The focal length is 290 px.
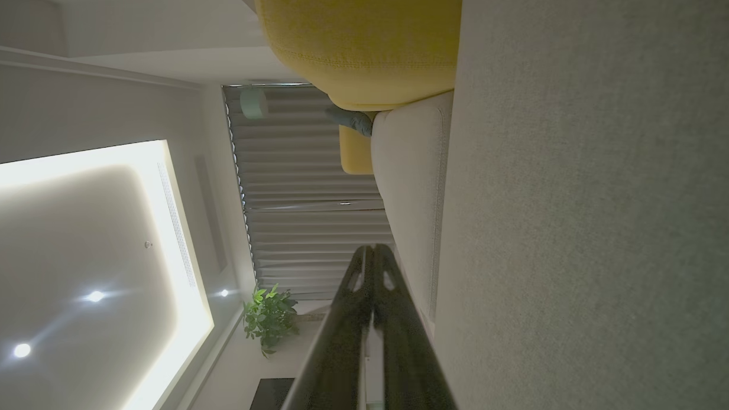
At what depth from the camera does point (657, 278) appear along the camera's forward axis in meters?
0.111

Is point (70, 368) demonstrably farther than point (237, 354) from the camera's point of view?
No

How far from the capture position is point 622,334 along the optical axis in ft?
0.410

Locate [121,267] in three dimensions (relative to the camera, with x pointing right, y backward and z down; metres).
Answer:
(-2.075, -2.437, 0.535)

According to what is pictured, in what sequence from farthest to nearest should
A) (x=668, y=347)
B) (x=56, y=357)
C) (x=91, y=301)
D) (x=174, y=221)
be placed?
(x=174, y=221) > (x=91, y=301) > (x=56, y=357) > (x=668, y=347)

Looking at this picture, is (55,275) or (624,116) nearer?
(624,116)

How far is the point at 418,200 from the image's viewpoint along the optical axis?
0.696 meters

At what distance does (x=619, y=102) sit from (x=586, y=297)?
0.097 m

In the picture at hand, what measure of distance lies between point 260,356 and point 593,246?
3899mm

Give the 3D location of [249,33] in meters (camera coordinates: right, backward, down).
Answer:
(-0.635, -1.692, -0.949)

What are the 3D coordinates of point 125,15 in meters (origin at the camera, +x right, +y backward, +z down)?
(-1.330, -1.663, -1.058)

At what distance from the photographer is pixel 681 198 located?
0.104 m

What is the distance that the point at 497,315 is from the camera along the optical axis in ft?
0.768

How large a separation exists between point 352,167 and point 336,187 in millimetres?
1043

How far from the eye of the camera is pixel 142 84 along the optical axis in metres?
2.621

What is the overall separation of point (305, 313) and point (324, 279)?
24.32 inches

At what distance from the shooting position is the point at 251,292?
430.9 cm

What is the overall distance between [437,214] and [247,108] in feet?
10.012

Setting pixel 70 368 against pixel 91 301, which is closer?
pixel 70 368

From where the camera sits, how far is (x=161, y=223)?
9.712 feet

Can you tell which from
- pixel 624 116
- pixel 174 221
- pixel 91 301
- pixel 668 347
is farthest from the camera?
pixel 174 221

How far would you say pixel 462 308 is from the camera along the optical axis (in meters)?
0.317
